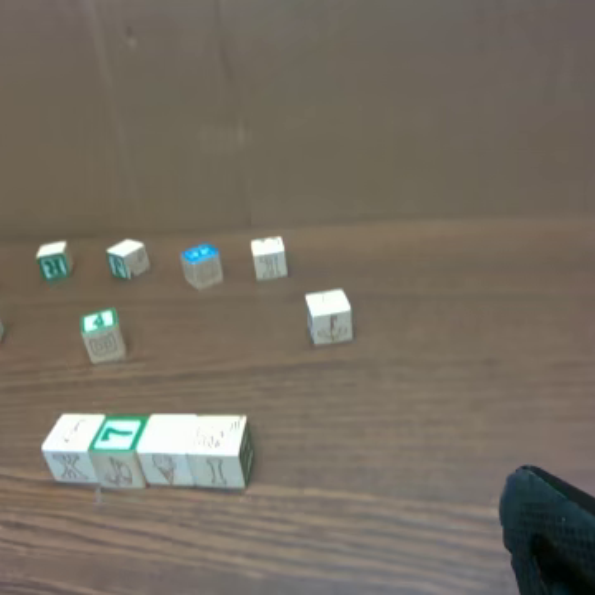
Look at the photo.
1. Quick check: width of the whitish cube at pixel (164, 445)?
Approx. 3 centimetres.
